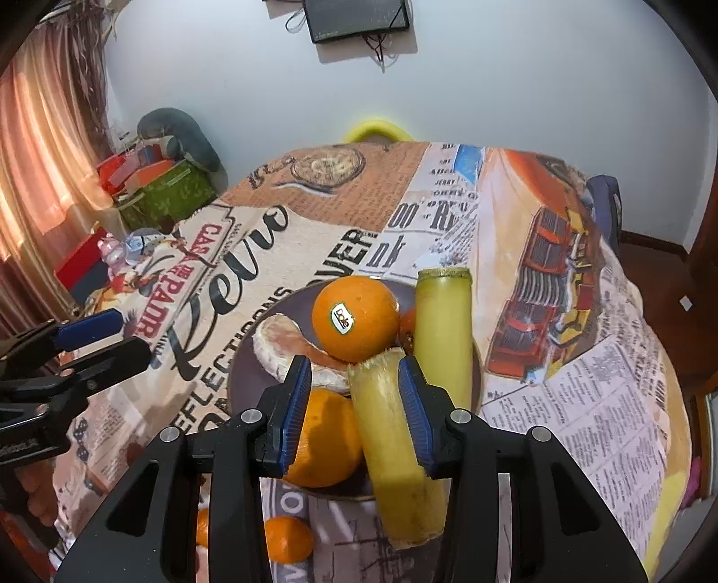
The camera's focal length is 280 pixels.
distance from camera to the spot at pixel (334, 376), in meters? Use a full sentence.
From the viewpoint of this photo, the spot at pixel (334, 376) is 0.191m away.
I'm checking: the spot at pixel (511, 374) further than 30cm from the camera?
no
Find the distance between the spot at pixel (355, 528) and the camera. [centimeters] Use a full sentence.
Seen from the camera, the spot at pixel (355, 528) lies at a depth of 12.9cm.
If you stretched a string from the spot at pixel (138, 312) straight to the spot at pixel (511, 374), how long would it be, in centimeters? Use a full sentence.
In the real scene, the spot at pixel (138, 312) and the spot at pixel (511, 374) are separated by 42.3cm, point to point.
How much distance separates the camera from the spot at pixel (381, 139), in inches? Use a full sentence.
The distance from the camera to the spot at pixel (381, 139) is 42.0in.
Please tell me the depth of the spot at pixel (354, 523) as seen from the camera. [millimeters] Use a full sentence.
The spot at pixel (354, 523) sits 132mm from the camera.
